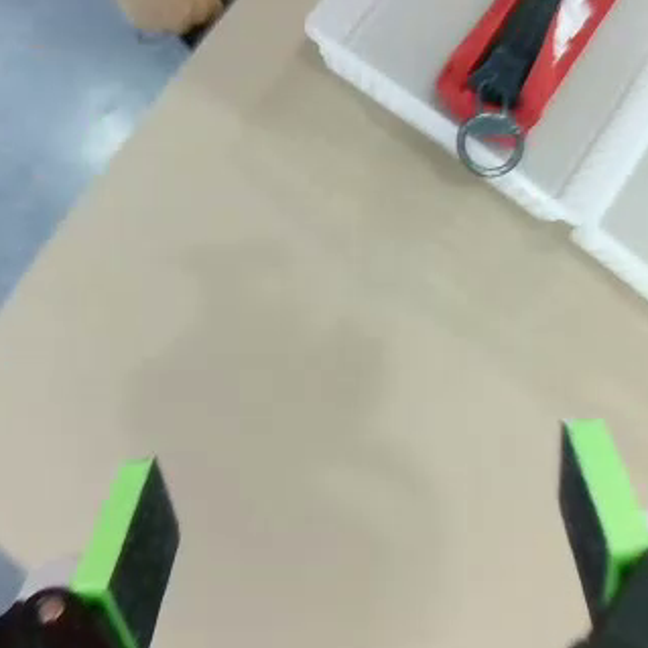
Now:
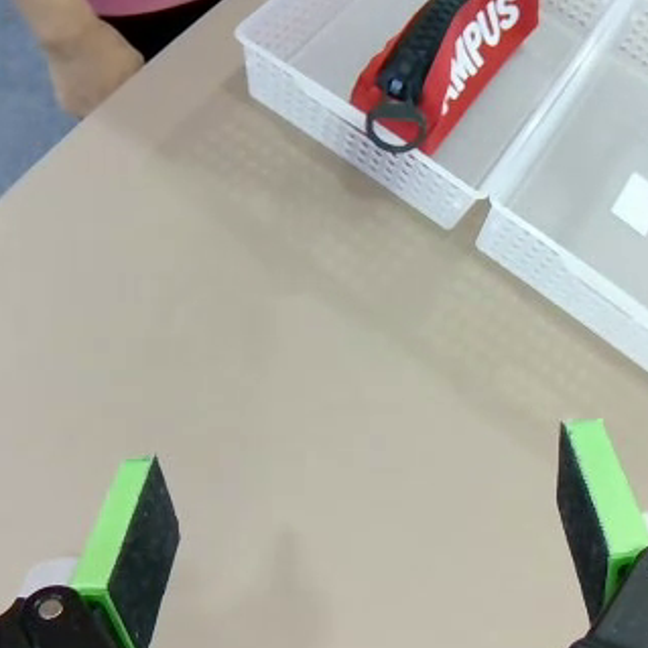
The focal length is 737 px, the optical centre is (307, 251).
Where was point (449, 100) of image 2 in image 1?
[550, 73]
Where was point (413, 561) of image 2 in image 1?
[488, 554]
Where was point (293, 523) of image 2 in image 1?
[381, 524]
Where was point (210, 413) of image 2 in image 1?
[301, 425]
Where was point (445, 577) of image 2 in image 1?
[517, 568]
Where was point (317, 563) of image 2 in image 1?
[402, 558]
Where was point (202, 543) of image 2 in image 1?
[297, 544]
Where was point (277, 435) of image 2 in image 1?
[366, 444]
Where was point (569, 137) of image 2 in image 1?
out of view
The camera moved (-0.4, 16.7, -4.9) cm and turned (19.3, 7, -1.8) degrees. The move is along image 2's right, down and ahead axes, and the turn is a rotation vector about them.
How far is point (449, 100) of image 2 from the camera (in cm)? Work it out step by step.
Match in image 1: (550, 73)
Lens distortion: too large to triangulate
Depth ≈ 55.7 cm
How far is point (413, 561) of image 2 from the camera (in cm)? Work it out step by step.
Match in image 1: (488, 554)
Lens distortion: too large to triangulate
Depth ≈ 44.3 cm
